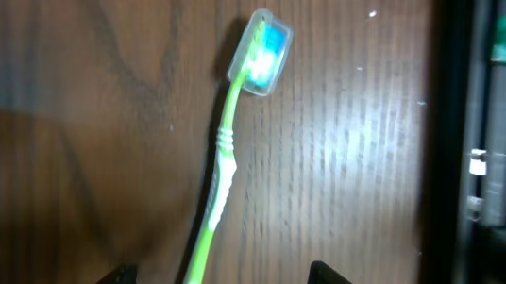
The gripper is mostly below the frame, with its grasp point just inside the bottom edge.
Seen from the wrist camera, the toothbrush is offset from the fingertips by 2.3 cm right.
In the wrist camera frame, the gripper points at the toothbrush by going up.
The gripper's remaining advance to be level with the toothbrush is 8.7 cm.
